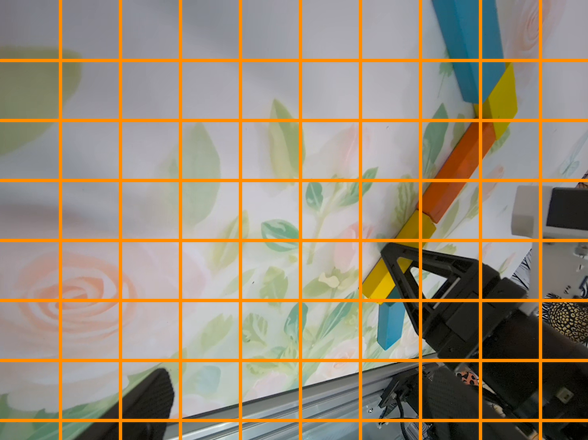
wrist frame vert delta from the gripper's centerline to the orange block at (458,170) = 2.9 centimetres up
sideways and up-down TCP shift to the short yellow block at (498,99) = 15.4 centimetres to the right / 8.0 centimetres up
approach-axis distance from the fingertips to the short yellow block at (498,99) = 17.4 centimetres
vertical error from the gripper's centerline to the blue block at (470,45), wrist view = 11.0 centimetres up
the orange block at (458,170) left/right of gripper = Right
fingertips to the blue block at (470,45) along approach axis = 13.9 centimetres
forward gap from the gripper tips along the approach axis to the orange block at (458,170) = 16.4 centimetres
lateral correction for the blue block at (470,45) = Right
